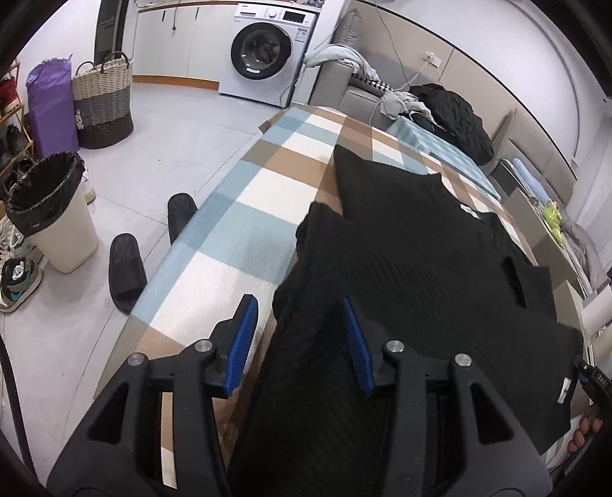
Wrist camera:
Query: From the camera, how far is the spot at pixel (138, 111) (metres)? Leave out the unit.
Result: 1.310
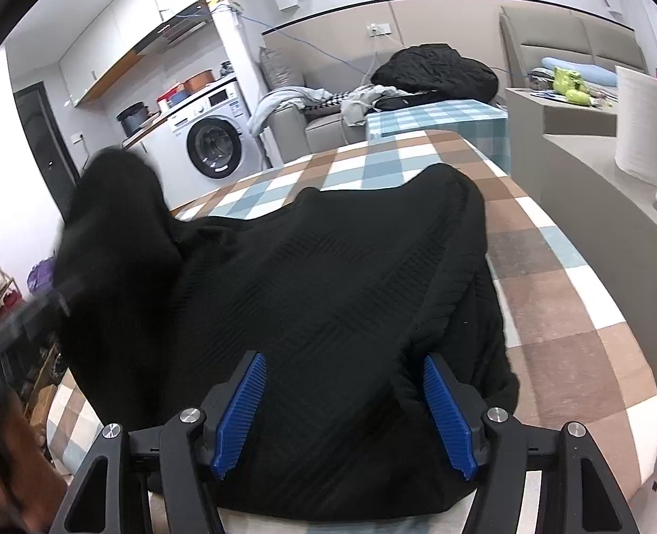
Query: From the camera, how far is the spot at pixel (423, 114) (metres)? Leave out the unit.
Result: 1.204
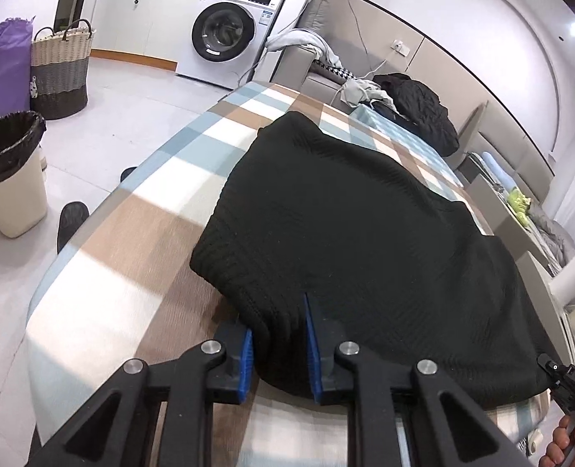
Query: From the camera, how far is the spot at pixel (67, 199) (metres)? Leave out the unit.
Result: 0.675
